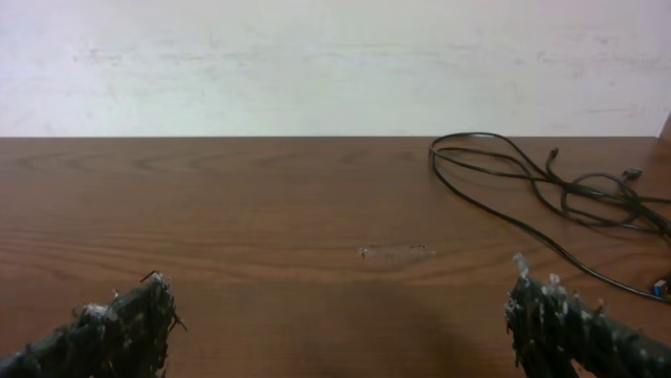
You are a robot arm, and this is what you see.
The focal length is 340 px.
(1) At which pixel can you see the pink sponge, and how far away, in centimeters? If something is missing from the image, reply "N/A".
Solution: N/A
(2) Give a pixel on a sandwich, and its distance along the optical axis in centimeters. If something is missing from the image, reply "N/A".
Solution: N/A
(3) What is the distance between pixel (362, 190) and pixel (377, 195), measured point to point?
Solution: 2.4 centimetres
